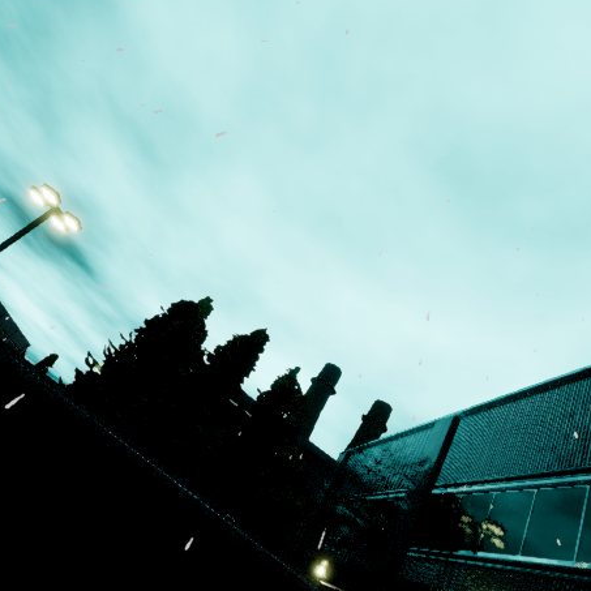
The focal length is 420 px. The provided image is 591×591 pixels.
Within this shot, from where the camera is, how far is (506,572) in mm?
7388

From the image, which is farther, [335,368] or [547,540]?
[335,368]

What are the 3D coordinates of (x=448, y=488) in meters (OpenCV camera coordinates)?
(3.96, 5.07, 10.73)

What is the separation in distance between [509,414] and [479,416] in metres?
1.24

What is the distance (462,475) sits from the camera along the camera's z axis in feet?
34.7

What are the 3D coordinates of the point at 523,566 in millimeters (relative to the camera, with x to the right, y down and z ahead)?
(3995, 4782, 7167)

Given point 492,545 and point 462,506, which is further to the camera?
point 462,506

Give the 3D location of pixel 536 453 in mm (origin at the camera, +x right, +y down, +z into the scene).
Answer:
(5108, 3380, 8835)

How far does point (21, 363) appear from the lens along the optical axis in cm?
569

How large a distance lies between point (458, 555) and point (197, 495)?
643 cm

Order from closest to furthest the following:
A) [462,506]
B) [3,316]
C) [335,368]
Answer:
[462,506] < [335,368] < [3,316]

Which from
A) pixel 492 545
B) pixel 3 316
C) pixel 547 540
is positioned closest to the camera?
pixel 547 540

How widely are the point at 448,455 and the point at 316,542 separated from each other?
742 cm

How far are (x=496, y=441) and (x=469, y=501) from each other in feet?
5.32

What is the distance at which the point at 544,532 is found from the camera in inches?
293

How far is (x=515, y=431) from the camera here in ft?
32.6

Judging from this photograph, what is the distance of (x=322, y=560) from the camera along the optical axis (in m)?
13.6

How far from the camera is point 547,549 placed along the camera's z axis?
716cm

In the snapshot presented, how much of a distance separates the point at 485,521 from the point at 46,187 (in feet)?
60.0

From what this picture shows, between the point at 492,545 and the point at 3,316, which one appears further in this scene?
the point at 3,316

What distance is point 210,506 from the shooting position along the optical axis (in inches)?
219

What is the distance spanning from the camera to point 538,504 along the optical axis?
803 centimetres

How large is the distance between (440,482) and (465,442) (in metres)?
1.28
